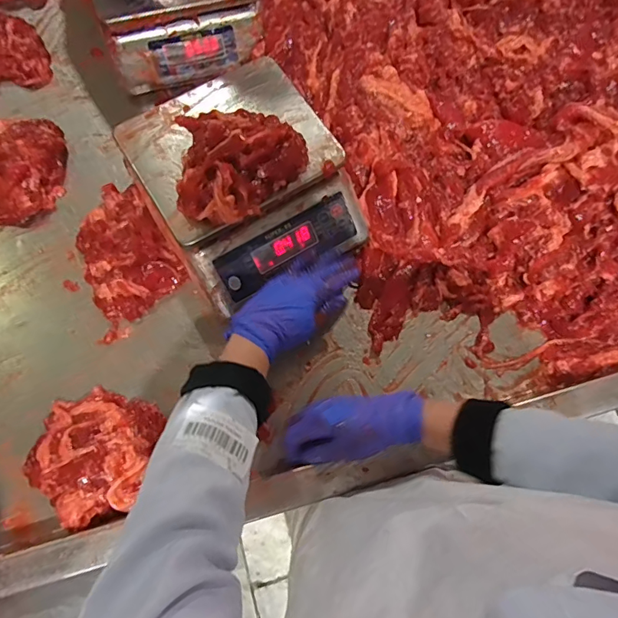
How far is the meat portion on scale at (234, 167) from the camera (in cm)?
49.4
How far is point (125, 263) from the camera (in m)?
0.567
